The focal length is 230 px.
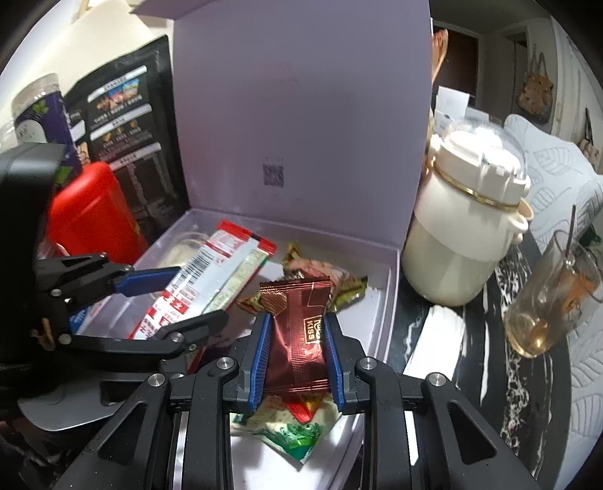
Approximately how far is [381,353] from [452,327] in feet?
0.27

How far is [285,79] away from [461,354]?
0.26 metres

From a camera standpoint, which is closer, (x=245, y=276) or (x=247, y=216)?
(x=245, y=276)

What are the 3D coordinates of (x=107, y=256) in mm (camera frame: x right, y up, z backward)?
(-143, 1, -133)

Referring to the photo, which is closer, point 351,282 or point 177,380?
point 177,380

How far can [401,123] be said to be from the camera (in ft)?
0.39

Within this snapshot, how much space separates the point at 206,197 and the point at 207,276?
98 mm

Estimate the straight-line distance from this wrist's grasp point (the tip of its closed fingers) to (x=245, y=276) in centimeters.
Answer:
5.8

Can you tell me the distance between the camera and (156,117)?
0.18m

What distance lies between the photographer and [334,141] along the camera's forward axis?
143 mm

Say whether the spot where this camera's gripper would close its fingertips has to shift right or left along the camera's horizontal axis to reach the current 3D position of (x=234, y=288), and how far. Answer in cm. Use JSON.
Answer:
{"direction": "left", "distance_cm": 4.5}

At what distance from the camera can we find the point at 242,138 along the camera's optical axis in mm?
166

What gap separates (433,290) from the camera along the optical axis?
0.579 ft

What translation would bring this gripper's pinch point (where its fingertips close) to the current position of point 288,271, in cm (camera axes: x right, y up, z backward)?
(-0.7, 2.6, -4.6)

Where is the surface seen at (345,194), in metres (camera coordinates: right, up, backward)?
(0.036, 0.046, -0.164)

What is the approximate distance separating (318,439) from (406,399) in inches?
3.21

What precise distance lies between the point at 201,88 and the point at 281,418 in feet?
0.85

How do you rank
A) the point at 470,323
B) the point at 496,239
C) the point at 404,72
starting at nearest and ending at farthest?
the point at 404,72, the point at 496,239, the point at 470,323

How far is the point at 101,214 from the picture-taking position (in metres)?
0.15

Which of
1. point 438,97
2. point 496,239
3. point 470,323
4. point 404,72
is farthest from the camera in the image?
point 438,97

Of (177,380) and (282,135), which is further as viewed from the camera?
(282,135)

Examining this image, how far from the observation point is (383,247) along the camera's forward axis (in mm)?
176

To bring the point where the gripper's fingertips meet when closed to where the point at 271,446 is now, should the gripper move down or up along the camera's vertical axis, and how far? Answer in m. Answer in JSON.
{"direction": "down", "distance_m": 0.095}

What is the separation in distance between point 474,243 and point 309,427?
16.5 cm

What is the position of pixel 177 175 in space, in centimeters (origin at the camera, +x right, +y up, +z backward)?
(-14.3, 9.8, -24.0)

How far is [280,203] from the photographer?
0.626ft

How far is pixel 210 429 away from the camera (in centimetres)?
4.6
